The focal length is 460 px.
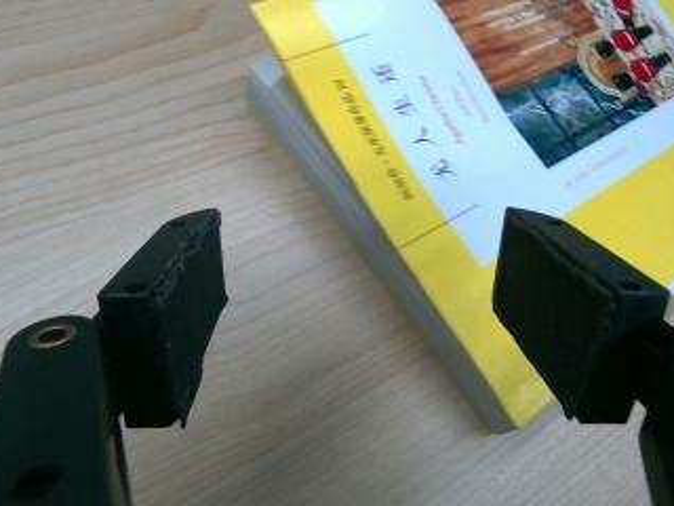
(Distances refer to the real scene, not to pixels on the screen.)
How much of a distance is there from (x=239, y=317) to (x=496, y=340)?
0.075m

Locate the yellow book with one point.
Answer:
(474, 211)

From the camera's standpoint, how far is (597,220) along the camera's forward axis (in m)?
0.154

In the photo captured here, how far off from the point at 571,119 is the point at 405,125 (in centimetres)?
6.8

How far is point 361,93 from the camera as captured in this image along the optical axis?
146 millimetres

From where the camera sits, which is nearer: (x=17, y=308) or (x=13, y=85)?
(x=17, y=308)

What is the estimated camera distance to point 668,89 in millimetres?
188

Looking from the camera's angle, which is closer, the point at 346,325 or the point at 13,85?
the point at 346,325

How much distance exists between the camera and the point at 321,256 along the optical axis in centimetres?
15.3

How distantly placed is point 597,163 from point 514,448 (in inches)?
4.04

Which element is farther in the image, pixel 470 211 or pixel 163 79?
pixel 163 79

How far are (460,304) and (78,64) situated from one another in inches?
6.62

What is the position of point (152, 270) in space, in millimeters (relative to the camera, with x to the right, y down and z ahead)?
(-30, 3, 75)

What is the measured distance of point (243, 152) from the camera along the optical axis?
0.168 m

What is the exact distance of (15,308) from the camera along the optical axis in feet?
0.428

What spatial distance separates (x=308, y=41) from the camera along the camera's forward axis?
0.477ft

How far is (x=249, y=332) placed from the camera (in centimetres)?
13.8

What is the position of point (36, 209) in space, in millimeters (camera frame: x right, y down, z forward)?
(-97, -14, 146)
